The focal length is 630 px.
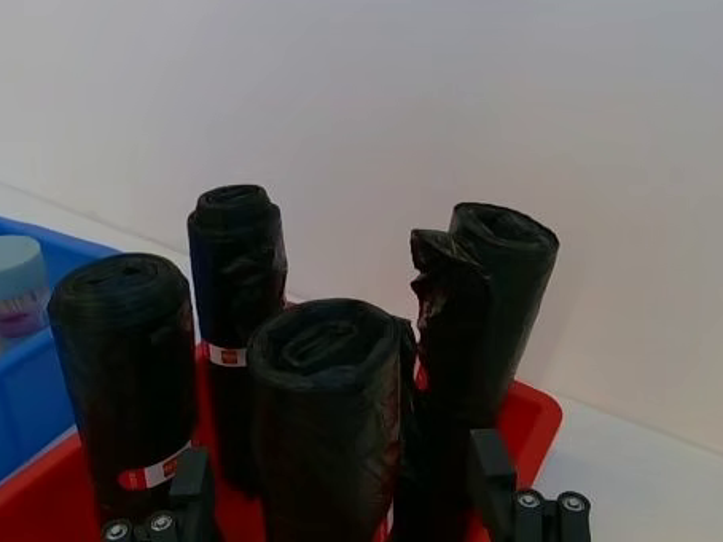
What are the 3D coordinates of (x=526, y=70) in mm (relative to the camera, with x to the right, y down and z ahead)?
(86, -105, 331)

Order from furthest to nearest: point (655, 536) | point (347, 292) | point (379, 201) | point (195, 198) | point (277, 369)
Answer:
point (195, 198), point (347, 292), point (379, 201), point (655, 536), point (277, 369)

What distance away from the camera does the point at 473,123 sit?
360 mm

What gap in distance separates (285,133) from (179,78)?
0.105 metres

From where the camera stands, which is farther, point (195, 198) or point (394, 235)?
point (195, 198)

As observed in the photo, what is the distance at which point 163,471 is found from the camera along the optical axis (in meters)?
0.229

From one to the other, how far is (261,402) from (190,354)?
0.052 m

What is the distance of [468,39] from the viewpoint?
0.340 metres

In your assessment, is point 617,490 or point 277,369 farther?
point 617,490

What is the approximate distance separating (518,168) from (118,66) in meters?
0.340

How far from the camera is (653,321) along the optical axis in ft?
1.145

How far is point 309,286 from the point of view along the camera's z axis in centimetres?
49.3

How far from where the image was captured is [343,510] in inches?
7.59

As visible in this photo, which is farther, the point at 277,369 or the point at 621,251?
the point at 621,251

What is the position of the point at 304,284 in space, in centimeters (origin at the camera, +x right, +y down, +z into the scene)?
(-4.5, 1.1, 49.4)

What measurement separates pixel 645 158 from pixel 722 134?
3.4 centimetres

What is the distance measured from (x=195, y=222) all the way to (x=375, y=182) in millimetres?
172

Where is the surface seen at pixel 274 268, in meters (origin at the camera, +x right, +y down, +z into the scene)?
(-0.038, -0.001, 0.274)

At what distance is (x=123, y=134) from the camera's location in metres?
0.535

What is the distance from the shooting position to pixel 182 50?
457 mm

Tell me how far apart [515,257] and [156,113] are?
1.218ft

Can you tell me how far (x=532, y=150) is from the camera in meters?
0.347

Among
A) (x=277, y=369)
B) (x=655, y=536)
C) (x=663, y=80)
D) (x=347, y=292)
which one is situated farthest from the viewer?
(x=347, y=292)
